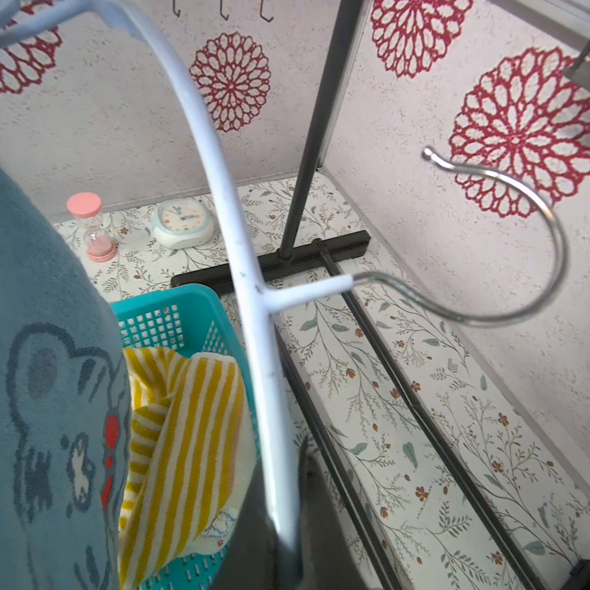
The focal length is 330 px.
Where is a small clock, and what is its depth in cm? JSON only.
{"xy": [183, 224], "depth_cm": 59.6}
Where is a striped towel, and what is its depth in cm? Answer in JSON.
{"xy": [193, 435], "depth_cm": 33.2}
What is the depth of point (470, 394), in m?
0.55
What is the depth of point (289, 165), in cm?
84.5
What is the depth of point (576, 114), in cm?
41.2
